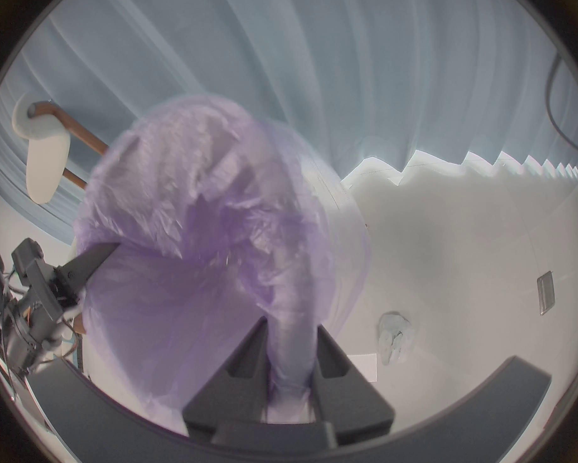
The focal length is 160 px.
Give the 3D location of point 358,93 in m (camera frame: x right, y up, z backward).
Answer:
(0.177, 0.350, -0.320)

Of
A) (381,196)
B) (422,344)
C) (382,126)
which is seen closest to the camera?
(422,344)

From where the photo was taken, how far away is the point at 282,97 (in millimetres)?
350

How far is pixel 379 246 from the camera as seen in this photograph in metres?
0.42

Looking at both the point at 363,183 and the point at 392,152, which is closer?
the point at 392,152

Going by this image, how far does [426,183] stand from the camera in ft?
1.45

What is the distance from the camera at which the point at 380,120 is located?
1.229ft

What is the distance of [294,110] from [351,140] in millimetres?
184

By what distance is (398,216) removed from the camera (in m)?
0.44

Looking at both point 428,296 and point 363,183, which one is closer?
point 428,296

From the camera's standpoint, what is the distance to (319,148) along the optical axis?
0.41m

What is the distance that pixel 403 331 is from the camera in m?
0.30

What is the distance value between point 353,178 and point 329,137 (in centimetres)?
23.8

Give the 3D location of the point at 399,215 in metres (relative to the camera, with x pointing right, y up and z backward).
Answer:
(0.336, 0.048, -0.437)

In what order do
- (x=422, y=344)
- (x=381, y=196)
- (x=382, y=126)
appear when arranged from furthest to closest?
(x=381, y=196) > (x=382, y=126) > (x=422, y=344)

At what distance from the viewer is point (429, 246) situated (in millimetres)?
365

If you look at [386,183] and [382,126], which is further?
[386,183]

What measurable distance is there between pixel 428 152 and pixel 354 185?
0.30 metres

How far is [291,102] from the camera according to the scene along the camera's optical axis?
353 millimetres

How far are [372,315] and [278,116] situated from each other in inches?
22.72

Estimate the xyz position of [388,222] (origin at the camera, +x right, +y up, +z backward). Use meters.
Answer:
(0.297, 0.027, -0.443)

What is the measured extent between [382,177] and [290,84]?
42.2cm

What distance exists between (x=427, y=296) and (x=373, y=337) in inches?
6.73
